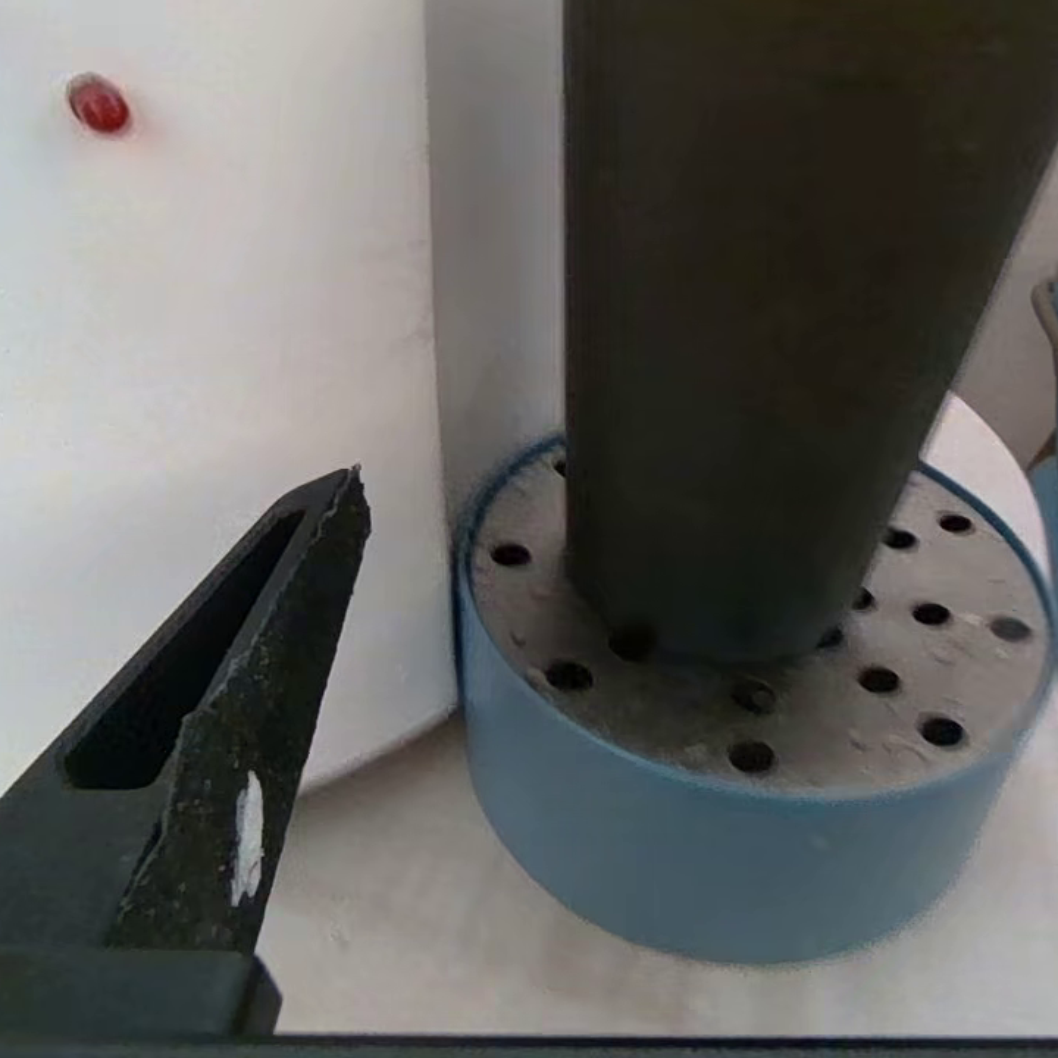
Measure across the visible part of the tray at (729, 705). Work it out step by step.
Actual size ≈ 10.3 cm
Edge pixels: (460, 687), (1033, 727)
Size in the image = sqrt((1033 - 460)^2 + (727 - 687)^2) = 574 px
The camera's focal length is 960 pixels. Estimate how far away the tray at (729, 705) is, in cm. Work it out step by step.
Depth = focal length * actual size / size in the image = 960 * 10.3 / 574 = 17.2 cm
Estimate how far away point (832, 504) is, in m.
0.15
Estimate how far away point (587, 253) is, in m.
0.14
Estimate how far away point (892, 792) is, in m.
0.15
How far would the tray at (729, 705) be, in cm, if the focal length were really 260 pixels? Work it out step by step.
Depth = focal length * actual size / size in the image = 260 * 10.3 / 574 = 4.7 cm
